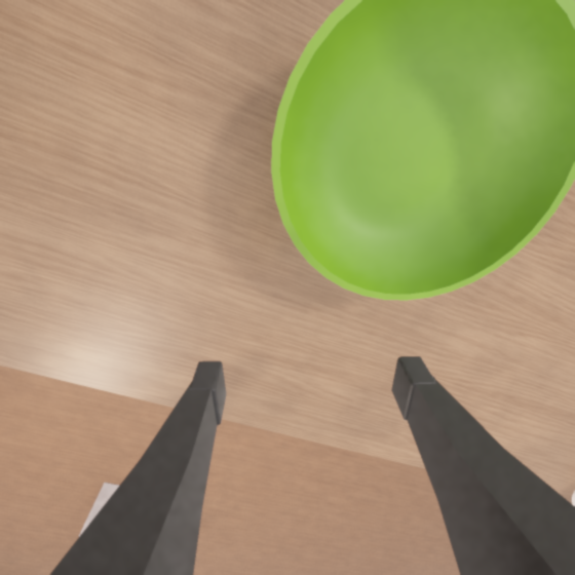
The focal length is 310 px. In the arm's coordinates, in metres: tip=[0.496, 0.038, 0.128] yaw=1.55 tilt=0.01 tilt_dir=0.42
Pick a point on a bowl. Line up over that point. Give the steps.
Bowl: pixel (426, 140)
Going straight down, the gripper lands at: (299, 294)
Error right in the image ≈ 0.053 m
Error up in the image ≈ 0.076 m
Image right, in the arm's axes = (cos(yaw), sin(yaw)) = (cos(1.55), sin(1.55)) = (0.021, 1.000)
Image up, in the arm's axes = (-sin(yaw), cos(yaw)) = (-1.000, 0.021)
Move = error right · image right + error up · image up = 0.053 · (0.021, 1.000) + 0.076 · (-1.000, 0.021) = (-0.075, 0.055) m
New position = tip + move = (0.496, 0.038) + (-0.075, 0.055) = (0.421, 0.093) m
Length of the move = √((-0.075)² + 0.055²) = 0.093 m
Already lined up (within 0.02 m)? 0.093 ≥ 0.02, so no
